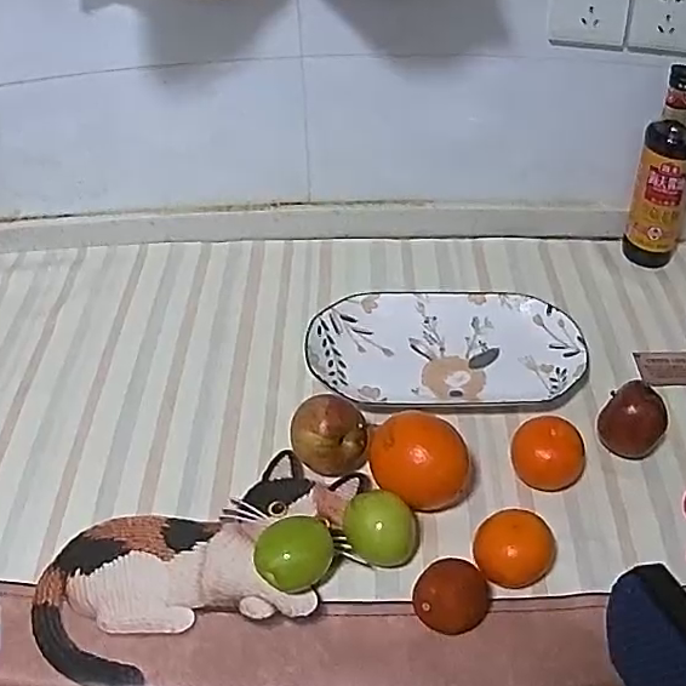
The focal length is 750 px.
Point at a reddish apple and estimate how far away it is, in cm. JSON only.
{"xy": [329, 433], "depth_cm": 60.8}
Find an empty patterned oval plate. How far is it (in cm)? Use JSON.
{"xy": [447, 350], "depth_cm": 73.4}
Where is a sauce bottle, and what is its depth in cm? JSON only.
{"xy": [662, 190], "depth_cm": 75.7}
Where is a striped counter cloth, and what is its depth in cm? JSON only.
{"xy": [102, 402], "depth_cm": 71.6}
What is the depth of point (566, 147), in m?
0.81
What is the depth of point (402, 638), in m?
0.52
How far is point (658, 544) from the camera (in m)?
0.56
